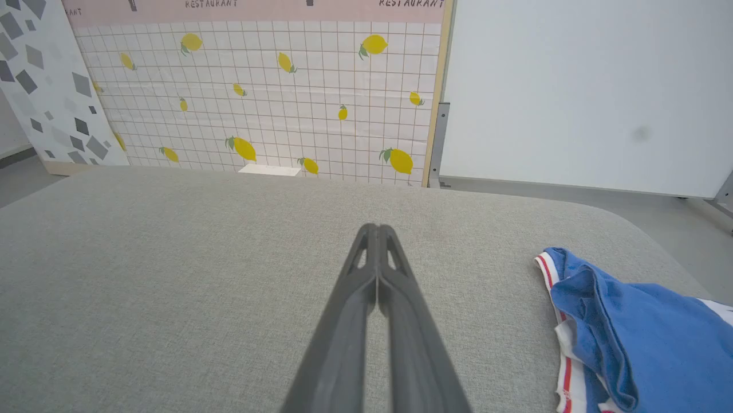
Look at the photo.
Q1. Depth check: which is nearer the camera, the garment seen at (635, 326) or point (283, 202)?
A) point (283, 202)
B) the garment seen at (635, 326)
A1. B)

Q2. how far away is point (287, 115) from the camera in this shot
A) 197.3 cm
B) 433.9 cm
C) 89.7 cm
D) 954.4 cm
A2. C)

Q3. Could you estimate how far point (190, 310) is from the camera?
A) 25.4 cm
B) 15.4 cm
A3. A)

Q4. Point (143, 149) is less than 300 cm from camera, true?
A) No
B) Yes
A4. B)

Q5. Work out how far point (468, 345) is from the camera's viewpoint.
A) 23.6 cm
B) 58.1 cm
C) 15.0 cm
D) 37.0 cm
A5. A)

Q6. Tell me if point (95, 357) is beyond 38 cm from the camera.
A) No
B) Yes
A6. A)

